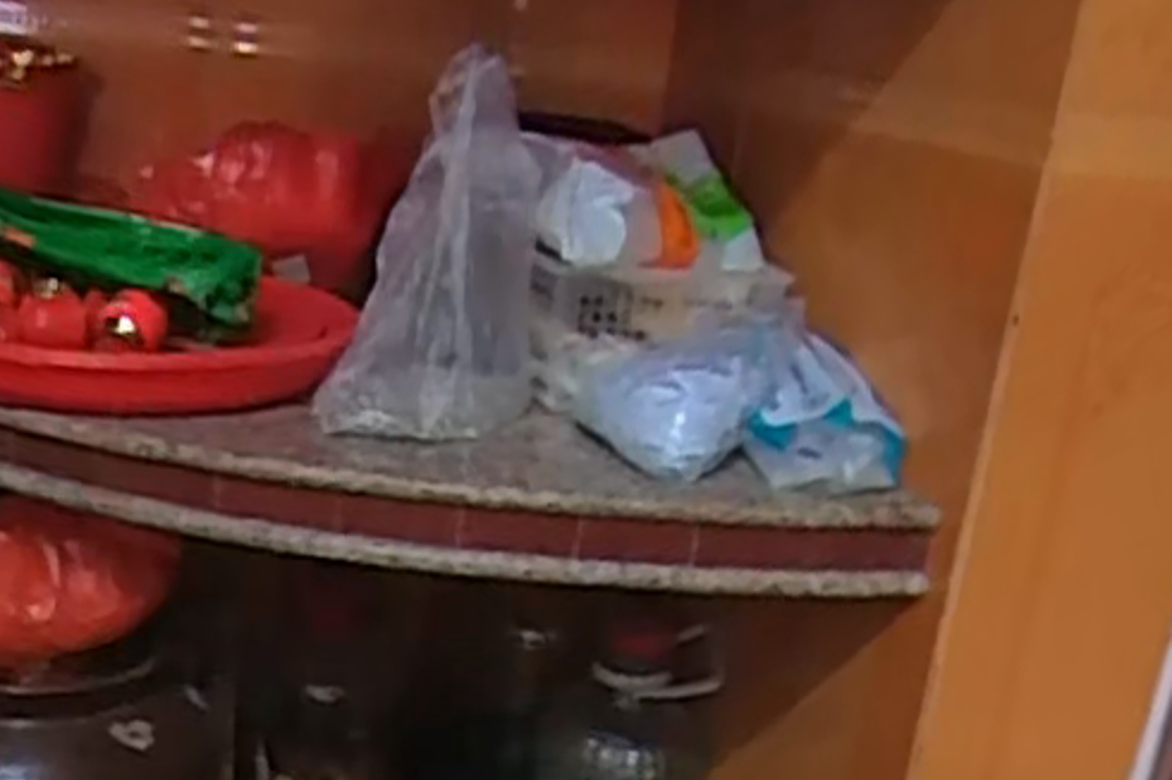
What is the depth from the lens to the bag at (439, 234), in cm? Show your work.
Opposite edges: (498, 54), (350, 434)
Real span across the view ≈ 28.3 cm
Span in pixels = sqrt((498 - 350)^2 + (434 - 54)^2) = 408 px
Focal length ≈ 1490 px
Distance = focal length * real span / span in pixels = 1490 * 28.3 / 408 = 103.4 cm
